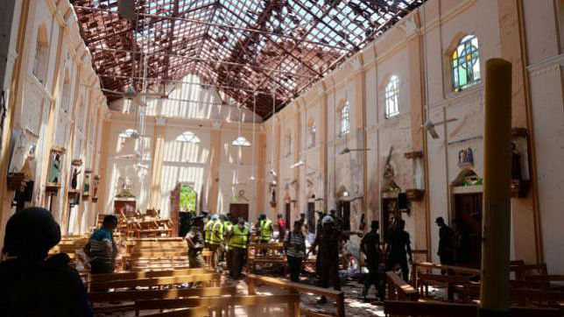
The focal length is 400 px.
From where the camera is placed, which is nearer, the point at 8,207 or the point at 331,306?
the point at 331,306

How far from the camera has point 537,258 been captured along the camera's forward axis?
26.2 ft

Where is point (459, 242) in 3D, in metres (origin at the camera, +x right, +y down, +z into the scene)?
(4.17, 1.97, 9.35)

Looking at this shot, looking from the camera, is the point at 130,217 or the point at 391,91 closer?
the point at 391,91

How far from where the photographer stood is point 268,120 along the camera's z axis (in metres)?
26.4

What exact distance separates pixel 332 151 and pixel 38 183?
11.3 m

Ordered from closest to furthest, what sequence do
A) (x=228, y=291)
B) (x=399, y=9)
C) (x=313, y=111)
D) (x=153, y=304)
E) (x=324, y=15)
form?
(x=153, y=304)
(x=228, y=291)
(x=399, y=9)
(x=324, y=15)
(x=313, y=111)

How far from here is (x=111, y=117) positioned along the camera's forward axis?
24.5 m

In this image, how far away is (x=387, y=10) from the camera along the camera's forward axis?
42.8 ft

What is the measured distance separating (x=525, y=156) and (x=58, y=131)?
42.7 ft

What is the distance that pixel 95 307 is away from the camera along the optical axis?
5.56 meters

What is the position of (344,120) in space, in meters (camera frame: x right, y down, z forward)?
(2.73, -1.66, 17.31)

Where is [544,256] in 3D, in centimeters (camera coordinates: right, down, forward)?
(522, 194, 791)

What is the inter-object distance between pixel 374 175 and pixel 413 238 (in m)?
3.08

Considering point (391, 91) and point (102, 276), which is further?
point (391, 91)

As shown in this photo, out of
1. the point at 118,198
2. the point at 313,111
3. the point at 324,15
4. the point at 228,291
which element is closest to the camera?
the point at 228,291

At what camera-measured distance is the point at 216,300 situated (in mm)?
3434

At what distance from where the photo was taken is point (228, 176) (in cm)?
2620

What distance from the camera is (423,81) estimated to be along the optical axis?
11.9 metres

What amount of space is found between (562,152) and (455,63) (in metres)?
4.18

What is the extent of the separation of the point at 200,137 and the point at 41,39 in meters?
15.7

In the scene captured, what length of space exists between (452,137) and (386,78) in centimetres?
412

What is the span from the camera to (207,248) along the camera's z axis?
11.3 metres
